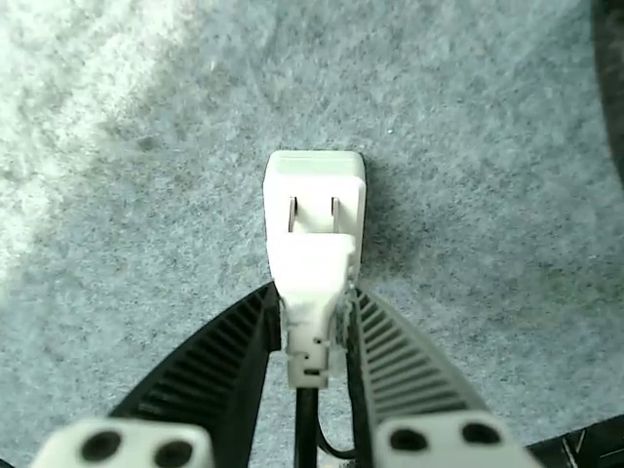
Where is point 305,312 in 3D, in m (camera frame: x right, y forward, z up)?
(-0.002, 0.122, -0.022)

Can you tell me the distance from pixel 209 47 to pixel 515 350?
0.193 metres

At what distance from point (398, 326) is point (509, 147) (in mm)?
86

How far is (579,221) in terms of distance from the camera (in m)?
0.172

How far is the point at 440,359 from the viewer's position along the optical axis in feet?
0.315

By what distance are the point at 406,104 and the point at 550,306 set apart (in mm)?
120

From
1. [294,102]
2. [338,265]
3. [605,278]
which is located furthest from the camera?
[605,278]

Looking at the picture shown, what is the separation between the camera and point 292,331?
0.122 m

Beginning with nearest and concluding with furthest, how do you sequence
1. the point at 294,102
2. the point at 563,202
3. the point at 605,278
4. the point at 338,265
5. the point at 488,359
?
the point at 338,265 → the point at 294,102 → the point at 563,202 → the point at 605,278 → the point at 488,359

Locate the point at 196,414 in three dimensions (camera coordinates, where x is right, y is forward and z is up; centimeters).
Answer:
(-2.2, 8.4, -3.4)

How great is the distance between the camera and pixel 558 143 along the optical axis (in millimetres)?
153

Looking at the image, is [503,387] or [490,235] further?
[503,387]

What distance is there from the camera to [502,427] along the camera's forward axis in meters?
0.077

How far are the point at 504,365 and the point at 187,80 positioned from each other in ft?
0.653

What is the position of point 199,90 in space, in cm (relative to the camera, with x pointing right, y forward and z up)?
(-3.7, 14.3, 4.7)

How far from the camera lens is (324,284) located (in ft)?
0.406

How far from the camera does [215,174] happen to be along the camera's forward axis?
0.528 feet

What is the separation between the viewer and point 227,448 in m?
0.082

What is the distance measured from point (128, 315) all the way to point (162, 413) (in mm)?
130

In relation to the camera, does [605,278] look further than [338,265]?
Yes

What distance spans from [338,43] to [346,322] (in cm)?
8.4

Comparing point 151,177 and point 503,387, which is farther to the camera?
point 503,387

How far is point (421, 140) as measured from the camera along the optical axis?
0.154m
